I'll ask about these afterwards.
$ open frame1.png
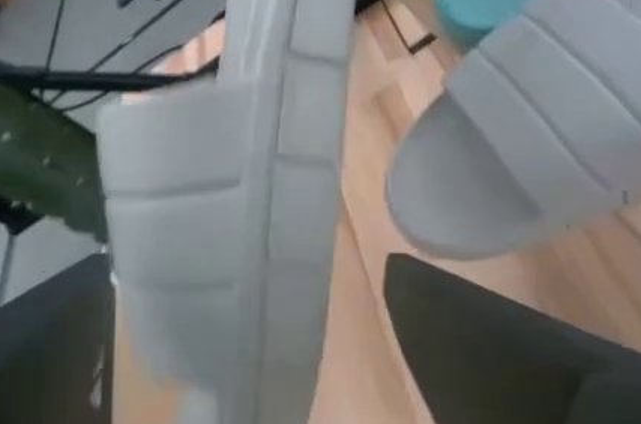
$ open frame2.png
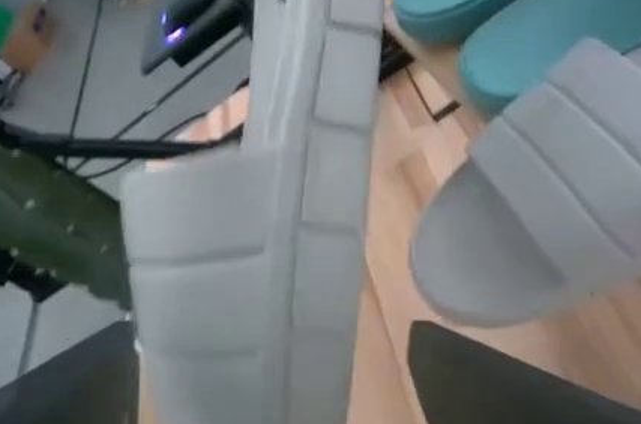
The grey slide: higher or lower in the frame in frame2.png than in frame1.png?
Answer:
lower
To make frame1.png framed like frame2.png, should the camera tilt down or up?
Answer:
up
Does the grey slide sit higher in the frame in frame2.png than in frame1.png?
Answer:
no
